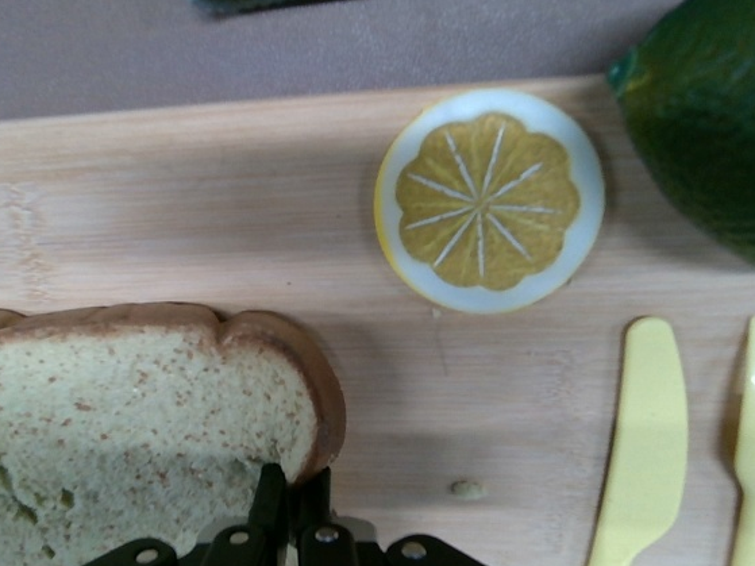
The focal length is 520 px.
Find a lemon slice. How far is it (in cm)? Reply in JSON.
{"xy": [488, 204], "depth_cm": 13.5}
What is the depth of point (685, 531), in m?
0.164
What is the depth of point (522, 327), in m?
0.149
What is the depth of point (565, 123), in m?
0.127
